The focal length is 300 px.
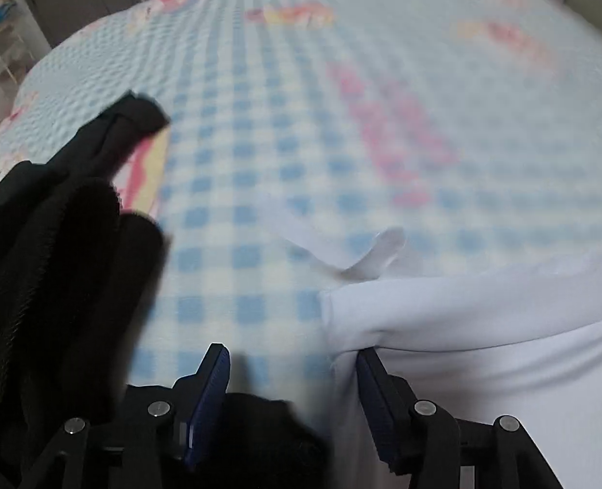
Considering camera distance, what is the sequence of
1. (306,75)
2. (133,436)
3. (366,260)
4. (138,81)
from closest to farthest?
(133,436) < (366,260) < (306,75) < (138,81)

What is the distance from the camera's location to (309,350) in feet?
0.41

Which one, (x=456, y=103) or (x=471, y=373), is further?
(x=456, y=103)

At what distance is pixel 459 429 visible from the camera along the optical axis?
6.0 centimetres

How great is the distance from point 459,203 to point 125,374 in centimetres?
20.7

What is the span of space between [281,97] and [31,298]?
0.733ft

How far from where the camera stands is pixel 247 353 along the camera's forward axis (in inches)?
4.91

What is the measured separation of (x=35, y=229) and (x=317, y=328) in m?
0.15

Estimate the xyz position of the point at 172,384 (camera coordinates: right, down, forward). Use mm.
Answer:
(-61, 65, 121)

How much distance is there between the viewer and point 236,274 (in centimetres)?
14.7

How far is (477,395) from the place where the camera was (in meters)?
0.10

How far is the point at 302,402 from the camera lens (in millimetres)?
111

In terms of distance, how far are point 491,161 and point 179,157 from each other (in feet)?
0.73

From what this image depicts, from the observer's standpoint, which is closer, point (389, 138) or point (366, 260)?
point (366, 260)

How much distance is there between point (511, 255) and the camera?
13.5 centimetres

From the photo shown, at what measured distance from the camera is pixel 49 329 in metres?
0.09

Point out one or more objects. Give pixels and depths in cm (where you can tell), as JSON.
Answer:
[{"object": "white shelf", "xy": [0, 49]}, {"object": "white garment", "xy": [487, 341], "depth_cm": 11.5}, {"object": "blue-checked bedspread", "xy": [344, 122], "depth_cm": 20.2}]

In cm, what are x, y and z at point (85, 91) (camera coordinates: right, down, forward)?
(-33.1, -25.4, 33.5)
